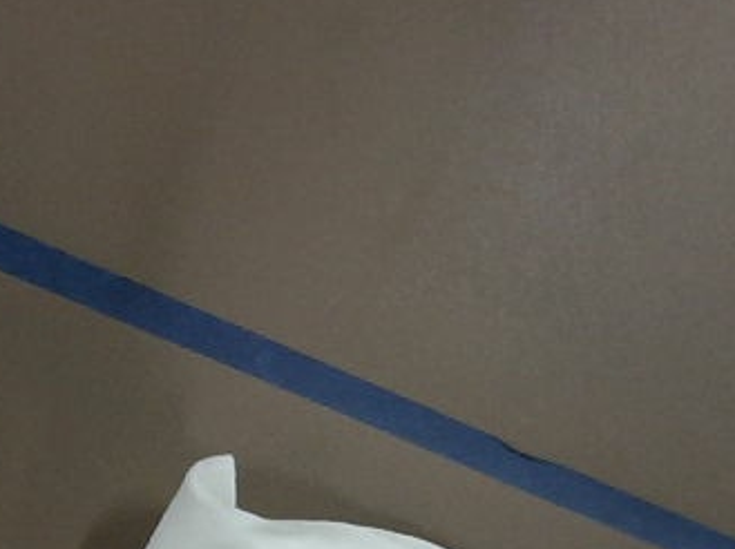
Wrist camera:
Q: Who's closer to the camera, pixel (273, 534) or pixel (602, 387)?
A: Pixel (273, 534).
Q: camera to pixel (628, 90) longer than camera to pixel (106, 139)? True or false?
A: true
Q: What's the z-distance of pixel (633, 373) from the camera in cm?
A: Approximately 28.3 cm.
